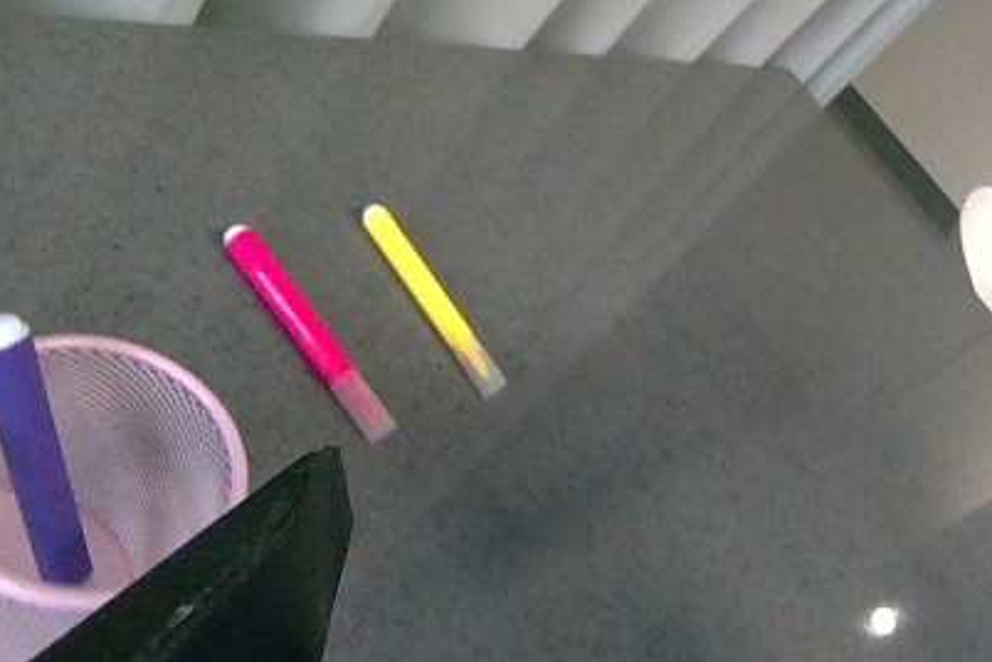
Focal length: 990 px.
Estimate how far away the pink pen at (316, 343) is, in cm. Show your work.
Actual size ≈ 12.8 cm
Opposite edges: (231, 228), (384, 434)
Size in pixels = sqrt((384 - 231)^2 + (434 - 228)^2) = 257 px
Distance from the camera = focal length * actual size / size in pixels = 990 * 12.8 / 257 = 49.3 cm
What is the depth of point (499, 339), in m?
0.573
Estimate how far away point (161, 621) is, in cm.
7.2
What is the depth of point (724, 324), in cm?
74.3
